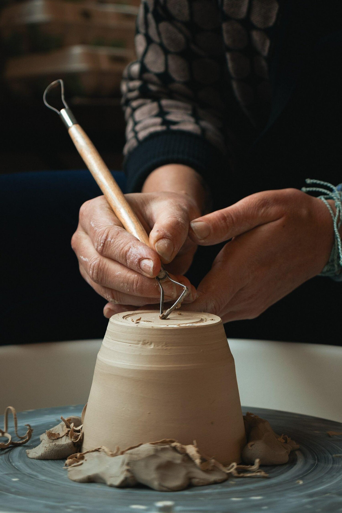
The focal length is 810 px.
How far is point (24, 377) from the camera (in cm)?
70.3
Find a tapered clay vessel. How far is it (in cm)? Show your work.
Position in the image: (165, 386)
Edge pixels: (96, 367), (239, 404)
Size in pixels = √((239 - 96)² + (404 - 367)²) = 148 px
Physical size ≈ 9.1 cm
Depth = focal length · physical size / size in pixels = 810 · 9.1 / 148 = 49.8 cm
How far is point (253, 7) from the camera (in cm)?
74.4
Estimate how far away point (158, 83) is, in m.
0.808
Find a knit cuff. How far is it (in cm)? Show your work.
Position in the image: (172, 155)
Edge pixels: (123, 164), (219, 150)
Size in pixels = √((219 - 123)² + (164 - 150)²) = 97 px
Physical size ≈ 8.9 cm
Depth = focal length · physical size / size in pixels = 810 · 8.9 / 97 = 74.3 cm
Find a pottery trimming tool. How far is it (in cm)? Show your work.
Position in the image: (110, 189)
Edge pixels: (51, 82), (178, 306)
Size in pixels = √((178 - 51)² + (306 - 82)²) = 257 px
Physical size ≈ 19.2 cm
Depth = focal length · physical size / size in pixels = 810 · 19.2 / 257 = 60.5 cm
